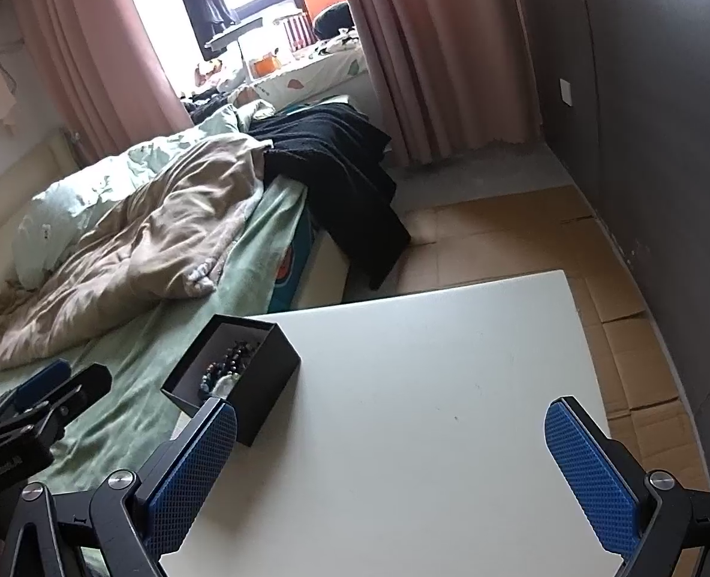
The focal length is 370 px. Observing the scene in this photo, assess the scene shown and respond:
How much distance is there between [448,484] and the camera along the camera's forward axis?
0.24m

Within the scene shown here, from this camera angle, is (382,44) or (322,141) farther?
(382,44)

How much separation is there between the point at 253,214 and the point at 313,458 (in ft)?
1.88

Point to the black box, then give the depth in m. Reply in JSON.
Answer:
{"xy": [264, 381], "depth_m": 0.348}

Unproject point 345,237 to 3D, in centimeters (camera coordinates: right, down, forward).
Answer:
(-2.7, -14.2, 103.1)

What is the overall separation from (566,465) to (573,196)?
1.34 metres

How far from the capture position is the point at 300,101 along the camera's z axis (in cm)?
160.3

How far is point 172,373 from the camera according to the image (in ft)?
1.19

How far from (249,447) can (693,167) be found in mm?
792

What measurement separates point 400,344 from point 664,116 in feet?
2.22

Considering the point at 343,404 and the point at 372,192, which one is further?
the point at 372,192

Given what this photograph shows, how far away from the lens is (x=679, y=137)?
0.44 m

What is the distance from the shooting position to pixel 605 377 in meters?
0.65

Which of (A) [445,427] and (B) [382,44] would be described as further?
(B) [382,44]

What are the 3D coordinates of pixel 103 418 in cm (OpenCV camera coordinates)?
(-37.4, 18.6, 42.6)

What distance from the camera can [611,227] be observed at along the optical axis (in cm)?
90.8

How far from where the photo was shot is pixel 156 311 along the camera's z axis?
57.5 cm

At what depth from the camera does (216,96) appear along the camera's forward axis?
5.786 feet
